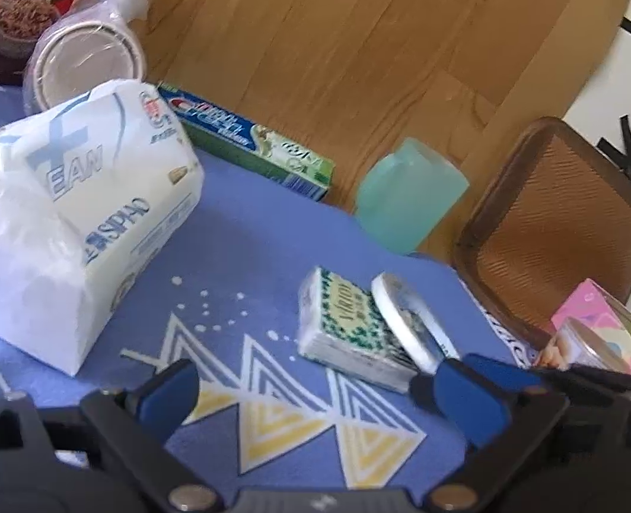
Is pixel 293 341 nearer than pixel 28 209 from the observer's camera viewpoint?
No

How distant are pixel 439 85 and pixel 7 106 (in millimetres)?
434

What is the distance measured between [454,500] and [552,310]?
59.0 centimetres

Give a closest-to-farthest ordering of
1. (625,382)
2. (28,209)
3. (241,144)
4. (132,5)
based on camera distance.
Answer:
(28,209) → (625,382) → (132,5) → (241,144)

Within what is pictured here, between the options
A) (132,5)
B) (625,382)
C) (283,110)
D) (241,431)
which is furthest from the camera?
(283,110)

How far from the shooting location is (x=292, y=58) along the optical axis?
43.9 centimetres

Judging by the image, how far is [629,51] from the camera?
0.437 meters

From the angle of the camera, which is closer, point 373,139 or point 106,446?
point 106,446

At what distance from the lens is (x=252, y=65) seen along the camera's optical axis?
0.440 meters

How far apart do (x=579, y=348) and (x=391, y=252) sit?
0.200m

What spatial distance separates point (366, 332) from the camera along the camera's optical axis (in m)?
0.222

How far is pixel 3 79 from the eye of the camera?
292 mm

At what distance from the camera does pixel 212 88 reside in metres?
0.447

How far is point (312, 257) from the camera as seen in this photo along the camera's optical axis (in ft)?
1.045

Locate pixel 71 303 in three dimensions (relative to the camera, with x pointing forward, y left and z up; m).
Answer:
(0.119, 0.074, -0.014)

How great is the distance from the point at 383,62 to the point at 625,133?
36.9cm

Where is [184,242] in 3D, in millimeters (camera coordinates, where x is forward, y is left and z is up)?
(248, 76, 8)

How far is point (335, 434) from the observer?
18.1 cm

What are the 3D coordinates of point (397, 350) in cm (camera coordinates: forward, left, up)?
(22.5, -4.3, -4.9)

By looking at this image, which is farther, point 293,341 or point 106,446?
point 293,341

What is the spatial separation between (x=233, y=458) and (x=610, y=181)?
0.591 m

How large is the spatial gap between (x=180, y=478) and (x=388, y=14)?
18.62 inches

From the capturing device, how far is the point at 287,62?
17.39 inches
